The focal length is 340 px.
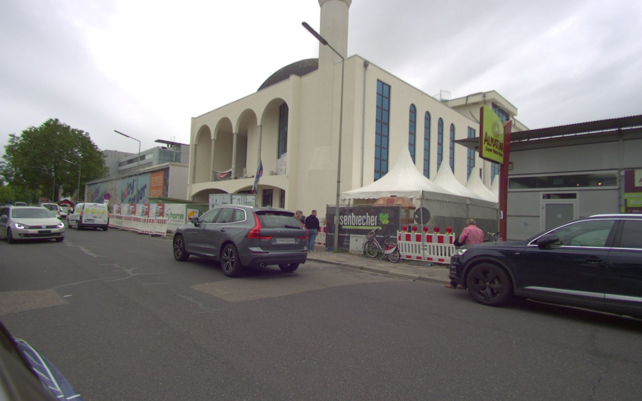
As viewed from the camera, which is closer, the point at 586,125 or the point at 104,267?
the point at 104,267

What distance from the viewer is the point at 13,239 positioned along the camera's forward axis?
13.0 meters

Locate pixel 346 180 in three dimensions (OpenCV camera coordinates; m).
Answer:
(1.63, -1.27, 22.05)

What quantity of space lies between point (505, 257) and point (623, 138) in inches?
395

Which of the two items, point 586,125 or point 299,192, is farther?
point 299,192

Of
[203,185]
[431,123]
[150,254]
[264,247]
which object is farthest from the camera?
[203,185]

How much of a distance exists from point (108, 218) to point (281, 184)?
38.8 feet

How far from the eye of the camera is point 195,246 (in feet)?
29.1

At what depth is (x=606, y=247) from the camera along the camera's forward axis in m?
5.25

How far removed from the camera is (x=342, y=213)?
14402 mm

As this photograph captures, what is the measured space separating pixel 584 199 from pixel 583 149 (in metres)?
1.86

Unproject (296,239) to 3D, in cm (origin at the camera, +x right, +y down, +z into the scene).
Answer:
(-53, 79, 720)

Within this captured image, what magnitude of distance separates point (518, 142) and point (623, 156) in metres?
3.34

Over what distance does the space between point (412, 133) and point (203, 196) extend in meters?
24.0

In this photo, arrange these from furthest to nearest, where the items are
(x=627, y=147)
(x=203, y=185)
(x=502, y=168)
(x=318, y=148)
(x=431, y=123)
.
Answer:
(x=203, y=185) → (x=431, y=123) → (x=318, y=148) → (x=502, y=168) → (x=627, y=147)

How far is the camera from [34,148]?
73974 millimetres

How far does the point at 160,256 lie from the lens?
10545 millimetres

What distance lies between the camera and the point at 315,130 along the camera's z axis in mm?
24410

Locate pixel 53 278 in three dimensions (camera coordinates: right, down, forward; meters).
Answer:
(-5.44, 1.54, 6.87)

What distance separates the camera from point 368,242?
12.9m

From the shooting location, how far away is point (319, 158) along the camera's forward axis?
23169 mm

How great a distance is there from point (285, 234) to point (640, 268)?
5.67 metres

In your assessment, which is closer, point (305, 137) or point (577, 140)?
point (577, 140)
